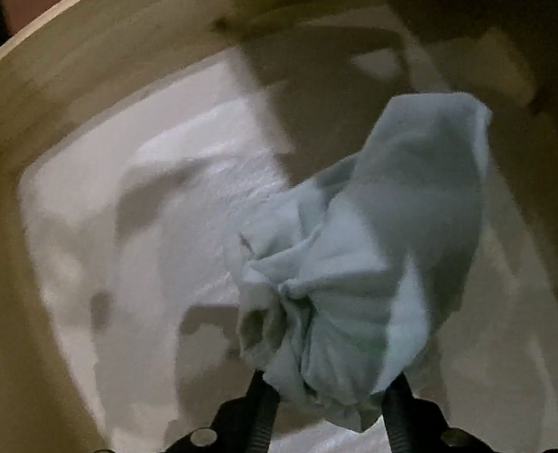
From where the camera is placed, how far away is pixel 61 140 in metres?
0.16

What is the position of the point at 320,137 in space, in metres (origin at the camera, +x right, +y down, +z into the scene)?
(0.018, -0.041, 0.156)

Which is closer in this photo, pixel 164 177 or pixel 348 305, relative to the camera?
pixel 348 305

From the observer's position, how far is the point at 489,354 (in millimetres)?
133

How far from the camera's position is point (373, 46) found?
16.6 cm

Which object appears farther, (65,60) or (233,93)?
(233,93)

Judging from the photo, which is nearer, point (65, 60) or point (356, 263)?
point (356, 263)

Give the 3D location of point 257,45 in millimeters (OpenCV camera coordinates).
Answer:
(-14, -94, 166)

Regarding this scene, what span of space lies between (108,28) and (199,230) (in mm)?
101

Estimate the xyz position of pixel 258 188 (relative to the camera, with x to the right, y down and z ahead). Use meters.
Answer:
(-0.009, -0.016, 0.152)

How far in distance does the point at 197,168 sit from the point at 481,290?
0.461 ft

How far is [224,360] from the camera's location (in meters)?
0.14

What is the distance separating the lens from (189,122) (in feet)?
0.52

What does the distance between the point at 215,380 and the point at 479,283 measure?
12.6 cm

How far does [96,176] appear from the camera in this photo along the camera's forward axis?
0.512 feet

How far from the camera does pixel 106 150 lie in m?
0.16

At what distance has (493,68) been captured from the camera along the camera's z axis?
0.16 metres

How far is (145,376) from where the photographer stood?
13.6cm

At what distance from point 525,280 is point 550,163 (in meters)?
0.07

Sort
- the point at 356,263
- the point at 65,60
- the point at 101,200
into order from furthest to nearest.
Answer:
the point at 101,200 > the point at 65,60 > the point at 356,263

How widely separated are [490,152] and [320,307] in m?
0.13

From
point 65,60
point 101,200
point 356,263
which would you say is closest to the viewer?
point 356,263

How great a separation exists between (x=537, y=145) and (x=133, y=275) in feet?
0.70
